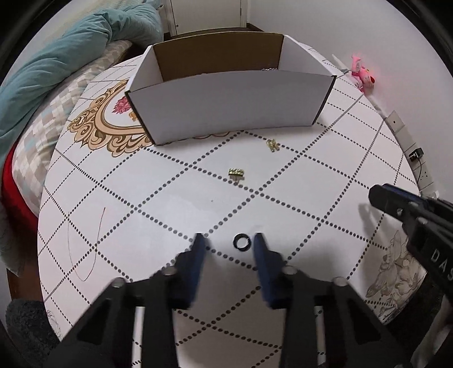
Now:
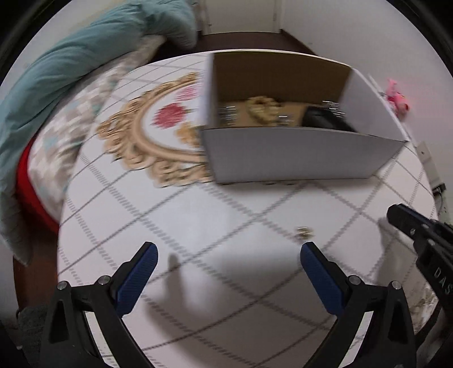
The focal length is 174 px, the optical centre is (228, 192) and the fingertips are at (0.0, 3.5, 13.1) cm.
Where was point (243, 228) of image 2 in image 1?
[176, 177]
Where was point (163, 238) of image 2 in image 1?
[113, 198]
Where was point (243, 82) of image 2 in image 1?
[183, 64]
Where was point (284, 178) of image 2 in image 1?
[217, 130]
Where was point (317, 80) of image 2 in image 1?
[253, 52]
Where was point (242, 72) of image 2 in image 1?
[180, 56]
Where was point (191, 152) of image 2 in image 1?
[139, 126]
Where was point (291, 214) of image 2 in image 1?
[222, 160]
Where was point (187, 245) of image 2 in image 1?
[130, 199]
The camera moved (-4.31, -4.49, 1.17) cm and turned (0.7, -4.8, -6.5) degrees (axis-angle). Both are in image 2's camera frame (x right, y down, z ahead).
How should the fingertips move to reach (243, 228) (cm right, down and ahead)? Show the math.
In image 1: (176, 177)
Lens distortion: small
Without the rotation = (176, 177) rotated by (-0.7, 4.8, 6.5) degrees = (193, 175)
Shift in y = 175 - 228 = -53 px
Pixels from centre = 175 - 192 = -17 px
Depth = (focal length * move down - pixels from centre * move ahead) / shift = (174 * (-4.49) - (-17) * 1.17) / (-53) = (-781.26 - (-19.89)) / (-53) = -761.37 / (-53) = 14.4 cm
Right of the camera = (x - centre x) * depth / focal length = (243 - 228) * 14.4 / 174 = 1.2 cm
Down from the camera = (y - centre y) * depth / focal length = (228 - 192) * 14.4 / 174 = 3.0 cm
Offset = (right, down, depth) - fingertips = (1.2, 3.0, 14.4) - (0.0, 3.5, 13.1) = (1.2, -0.5, 1.3) cm
Between the fingers? maybe
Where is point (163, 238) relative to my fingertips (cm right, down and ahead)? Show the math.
In image 1: (113, 198)
Lens distortion: too large to triangulate
Depth by eye: about 13.9 cm
Right of the camera: about -5.6 cm
Down from the camera: about 4.0 cm
Offset = (right, down, depth) - fingertips = (-5.6, 4.0, 13.9) - (0.0, 3.5, 13.1) = (-5.6, 0.5, 0.8) cm
Between the fingers? no
